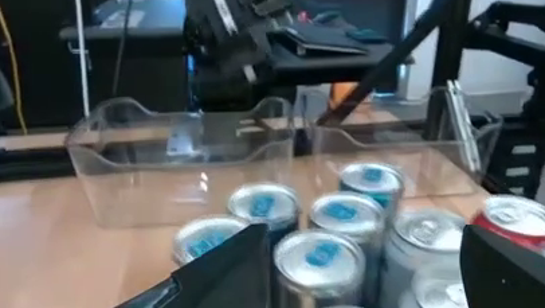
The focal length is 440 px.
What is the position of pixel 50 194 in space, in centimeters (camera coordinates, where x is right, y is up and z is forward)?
(-29.1, -5.4, 59.7)

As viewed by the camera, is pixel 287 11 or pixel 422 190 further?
pixel 422 190

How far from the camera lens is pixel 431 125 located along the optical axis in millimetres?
723

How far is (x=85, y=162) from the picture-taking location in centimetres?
48.5

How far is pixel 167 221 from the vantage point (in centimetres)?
53.4

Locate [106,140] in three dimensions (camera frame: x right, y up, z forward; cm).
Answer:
(-25.5, 2.0, 70.2)

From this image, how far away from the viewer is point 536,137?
0.747 m

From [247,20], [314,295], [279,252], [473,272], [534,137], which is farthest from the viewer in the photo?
[534,137]

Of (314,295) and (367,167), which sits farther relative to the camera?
(367,167)

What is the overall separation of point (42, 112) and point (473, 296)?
3.101 m

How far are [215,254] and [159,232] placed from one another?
17.73 inches

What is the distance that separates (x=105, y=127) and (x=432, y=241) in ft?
1.816

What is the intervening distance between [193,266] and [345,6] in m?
3.483

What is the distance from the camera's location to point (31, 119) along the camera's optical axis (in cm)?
279.9

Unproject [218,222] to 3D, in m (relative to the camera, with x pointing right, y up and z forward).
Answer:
(-0.035, -0.046, 0.292)

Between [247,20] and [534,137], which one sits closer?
[247,20]

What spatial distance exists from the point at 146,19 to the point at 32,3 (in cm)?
191.3

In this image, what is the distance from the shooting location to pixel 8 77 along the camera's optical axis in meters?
2.519

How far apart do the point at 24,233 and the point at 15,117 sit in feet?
7.585

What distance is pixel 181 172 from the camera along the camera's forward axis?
1.744 ft

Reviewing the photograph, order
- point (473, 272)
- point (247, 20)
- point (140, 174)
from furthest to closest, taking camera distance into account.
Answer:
point (140, 174) > point (247, 20) > point (473, 272)

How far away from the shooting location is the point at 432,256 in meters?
0.272

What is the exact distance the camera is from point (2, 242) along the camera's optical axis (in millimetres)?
503
